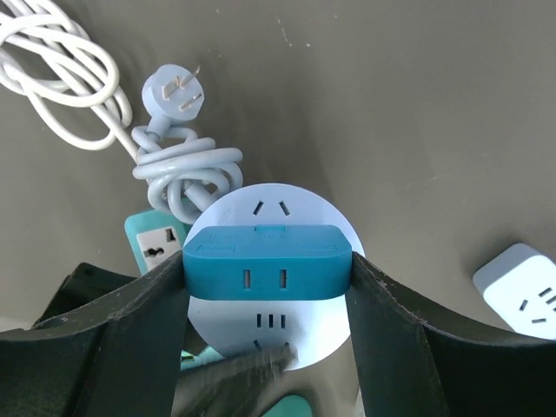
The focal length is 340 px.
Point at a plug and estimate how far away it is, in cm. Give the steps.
Location: (172, 91)
Opposite edges: (144, 103), (203, 94)
Size in pixels = √((203 − 144)² + (103 − 94)²) = 60 px
Physical size ≈ 3.4 cm
Distance from the camera = focal length × physical size / size in pixels = 340 × 3.4 / 60 = 19.3 cm
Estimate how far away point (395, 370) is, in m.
0.085
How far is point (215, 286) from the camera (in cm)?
12.6
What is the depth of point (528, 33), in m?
0.198
